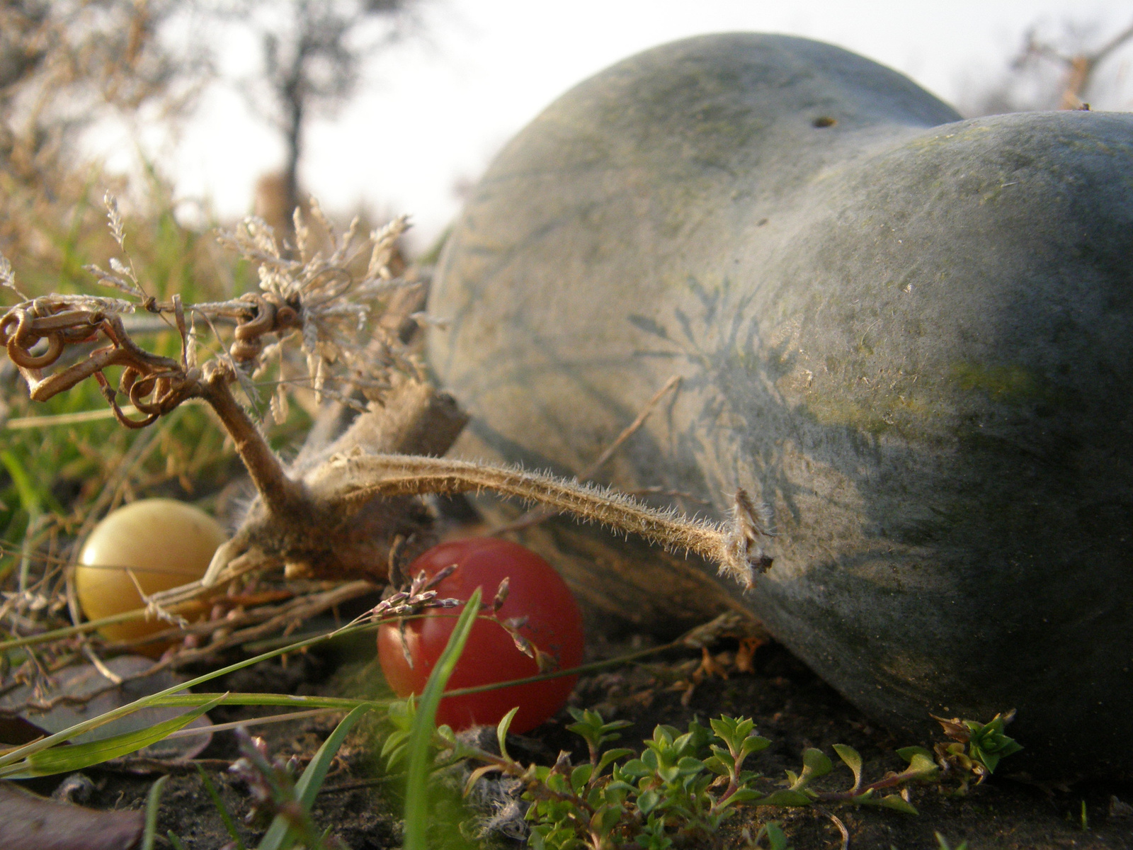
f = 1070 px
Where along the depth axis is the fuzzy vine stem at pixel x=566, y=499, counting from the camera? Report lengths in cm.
13.0
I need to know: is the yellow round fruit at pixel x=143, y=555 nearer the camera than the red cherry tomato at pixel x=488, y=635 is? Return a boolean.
false
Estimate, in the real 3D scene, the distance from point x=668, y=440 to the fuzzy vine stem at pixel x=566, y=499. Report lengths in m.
0.032
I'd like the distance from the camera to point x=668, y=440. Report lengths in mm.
157
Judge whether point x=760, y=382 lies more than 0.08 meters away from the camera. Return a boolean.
true
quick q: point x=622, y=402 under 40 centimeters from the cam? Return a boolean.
true
